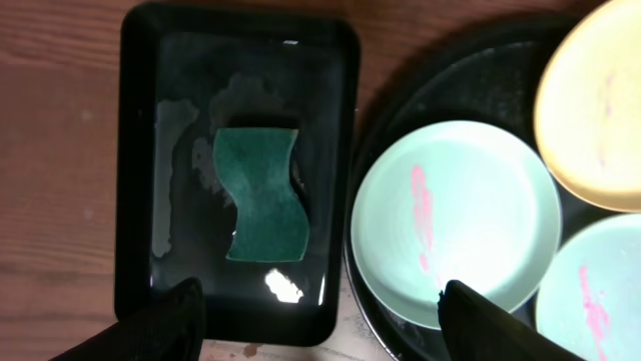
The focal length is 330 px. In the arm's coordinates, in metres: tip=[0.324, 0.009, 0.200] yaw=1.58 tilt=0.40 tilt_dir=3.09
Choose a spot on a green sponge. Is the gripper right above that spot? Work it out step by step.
Green sponge: pixel (252, 149)
Spot straight below the gripper: (315, 204)
Gap right in the image ≈ -0.053 m
Gap up in the image ≈ 0.049 m
Image right, in the arm's axes = (cos(yaw), sin(yaw)) = (cos(1.58), sin(1.58)) = (-0.009, 1.000)
Image up, in the arm's axes = (-sin(yaw), cos(yaw)) = (-1.000, -0.009)
Move = gap right × image right + gap up × image up = -0.053 × (-0.009, 1.000) + 0.049 × (-1.000, -0.009) = (-0.049, -0.053) m
New position = tip + move = (0.324, 0.009) + (-0.049, -0.053) = (0.275, -0.044) m
Length of the move = √((-0.049)² + (-0.053)²) = 0.072 m
Lined up (within 0.02 m)? 0.072 ≥ 0.02, so no
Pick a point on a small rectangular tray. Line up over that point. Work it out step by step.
Small rectangular tray: pixel (216, 64)
Spot straight below the gripper: (315, 204)
Gap right in the image ≈ -0.091 m
Gap up in the image ≈ 0.126 m
Image right, in the arm's axes = (cos(yaw), sin(yaw)) = (cos(1.58), sin(1.58)) = (-0.009, 1.000)
Image up, in the arm's axes = (-sin(yaw), cos(yaw)) = (-1.000, -0.009)
Move = gap right × image right + gap up × image up = -0.091 × (-0.009, 1.000) + 0.126 × (-1.000, -0.009) = (-0.125, -0.092) m
New position = tip + move = (0.324, 0.009) + (-0.125, -0.092) = (0.199, -0.083) m
Length of the move = √((-0.125)² + (-0.092)²) = 0.155 m
Lined up to begin with (within 0.02 m)? 0.155 ≥ 0.02, so no
